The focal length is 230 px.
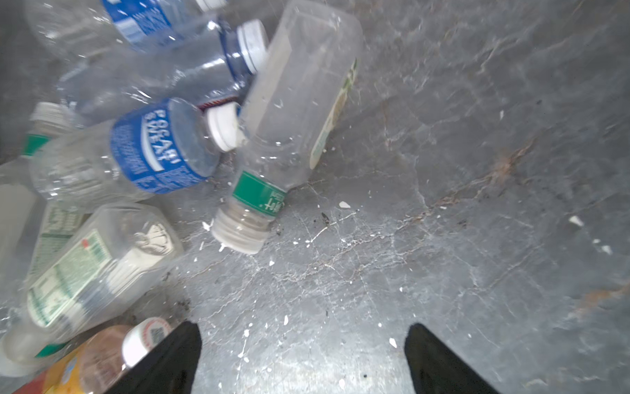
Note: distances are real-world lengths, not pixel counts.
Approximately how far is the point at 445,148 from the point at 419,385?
0.517 feet

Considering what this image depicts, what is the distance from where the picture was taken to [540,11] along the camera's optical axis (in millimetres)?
190

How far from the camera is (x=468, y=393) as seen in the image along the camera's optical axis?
0.062 metres

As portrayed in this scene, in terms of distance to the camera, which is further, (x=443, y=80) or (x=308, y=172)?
(x=443, y=80)

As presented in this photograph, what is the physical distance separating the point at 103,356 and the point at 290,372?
141mm

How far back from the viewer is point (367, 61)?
0.204 m

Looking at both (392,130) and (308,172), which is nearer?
(308,172)

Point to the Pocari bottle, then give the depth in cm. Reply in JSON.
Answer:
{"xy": [153, 150], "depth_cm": 15.5}

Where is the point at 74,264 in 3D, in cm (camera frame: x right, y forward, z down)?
(-17.0, 15.5, 4.5)

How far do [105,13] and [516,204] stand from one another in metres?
0.347

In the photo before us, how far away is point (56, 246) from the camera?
0.630ft

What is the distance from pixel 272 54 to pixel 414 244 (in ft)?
0.554

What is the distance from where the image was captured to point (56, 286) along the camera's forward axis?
0.156m

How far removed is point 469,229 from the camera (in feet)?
0.599

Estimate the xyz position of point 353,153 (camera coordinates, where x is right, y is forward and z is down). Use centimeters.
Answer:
(3.2, 19.8, -3.4)

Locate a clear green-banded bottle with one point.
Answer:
(290,110)

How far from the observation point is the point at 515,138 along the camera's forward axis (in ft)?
0.605

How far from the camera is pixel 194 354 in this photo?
0.085m
